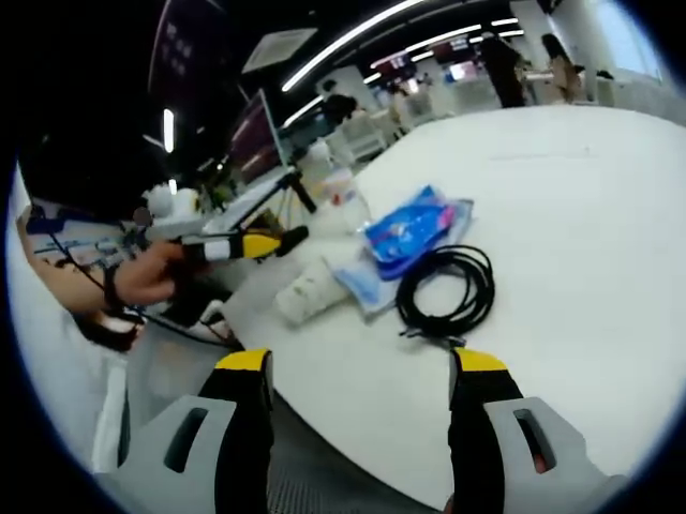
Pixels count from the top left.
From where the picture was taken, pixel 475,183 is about 35.9 cm away.
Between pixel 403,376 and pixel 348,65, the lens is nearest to pixel 403,376.
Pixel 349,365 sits 21.2 cm from the camera.
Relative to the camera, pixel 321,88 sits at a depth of 338.0 cm.
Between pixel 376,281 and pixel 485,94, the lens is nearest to pixel 376,281.
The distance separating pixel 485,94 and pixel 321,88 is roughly 291.9 cm.
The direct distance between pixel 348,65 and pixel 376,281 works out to 431.6 cm.
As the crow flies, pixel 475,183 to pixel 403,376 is 34.8 cm.
